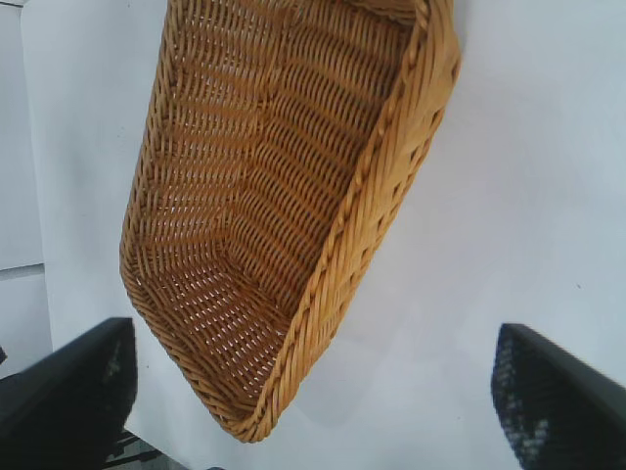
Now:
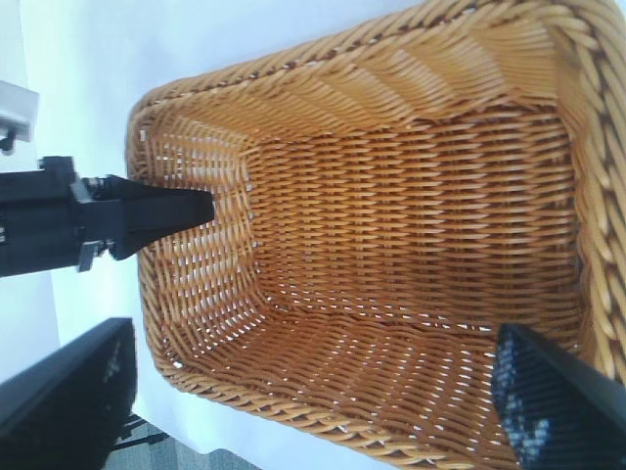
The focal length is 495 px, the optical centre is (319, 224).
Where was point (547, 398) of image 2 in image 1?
on the gripper
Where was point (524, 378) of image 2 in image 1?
on the gripper
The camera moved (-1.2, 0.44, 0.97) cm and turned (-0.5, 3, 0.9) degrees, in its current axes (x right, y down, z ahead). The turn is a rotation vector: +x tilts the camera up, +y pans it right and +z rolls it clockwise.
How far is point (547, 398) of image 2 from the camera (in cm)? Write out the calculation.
Same point in image 1: it moves with the camera, so can't triangulate
Depth by eye ≈ 9.8 cm
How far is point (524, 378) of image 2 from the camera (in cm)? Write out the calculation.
Same point in image 1: it moves with the camera, so can't triangulate
Depth by eye ≈ 10.6 cm
